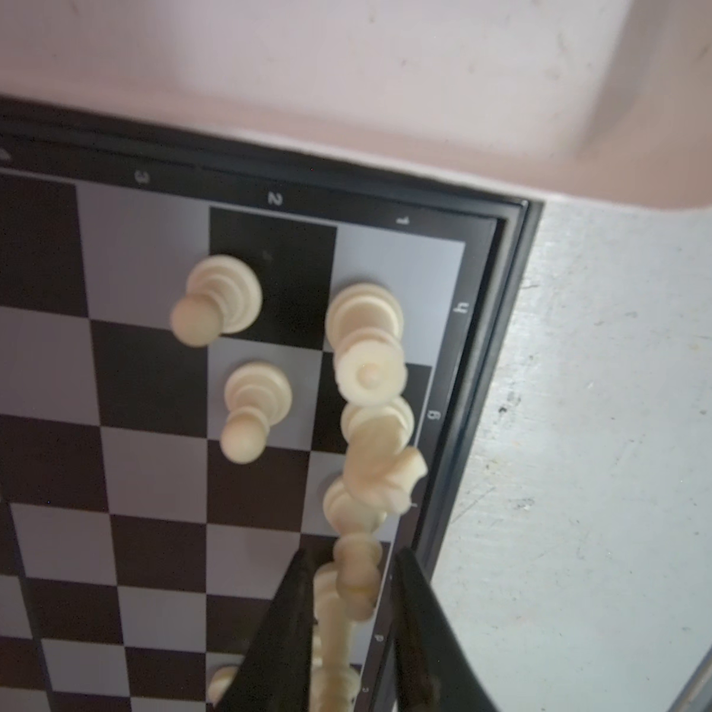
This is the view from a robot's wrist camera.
### Tell me if the fingertips are on the left or right side of the board near x=47, y=547 as seen in the image.
right

### Which side of the gripper jaws is the pawn near x=213, y=312 on in the image, right or left?
left

### relative to the camera, is the board near x=47, y=547 farther or closer than the pawn near x=213, y=312?
farther

### Toward the board near x=47, y=547 in the image: is the pawn near x=213, y=312 moved up or down?
down

